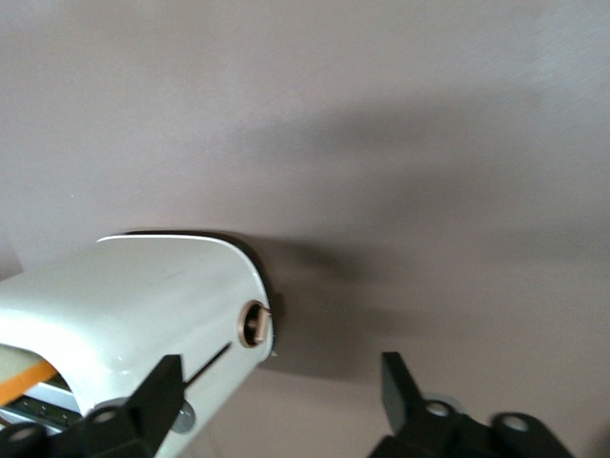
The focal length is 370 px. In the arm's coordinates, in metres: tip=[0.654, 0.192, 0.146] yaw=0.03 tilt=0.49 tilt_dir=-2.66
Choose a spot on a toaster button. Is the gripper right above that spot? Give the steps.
Toaster button: pixel (254, 323)
Where the gripper would land: (382, 237)
Gap right in the image ~ -0.093 m
Gap up in the image ~ -0.075 m
Image right, in the arm's axes = (cos(yaw), sin(yaw)) = (cos(0.03), sin(0.03)) = (1.000, 0.030)
Image up, in the arm's axes = (-sin(yaw), cos(yaw)) = (-0.030, 1.000)
Move = gap right * image right + gap up * image up = -0.093 * (1.000, 0.030) + (-0.075) * (-0.030, 1.000) = (-0.091, -0.078) m
Goal = tip + move = (0.654, 0.192) + (-0.091, -0.078) = (0.563, 0.114) m
Length of the move = sqrt((-0.091)**2 + (-0.078)**2) = 0.120 m
Lined up (within 0.02 m)? 0.120 >= 0.02, so no
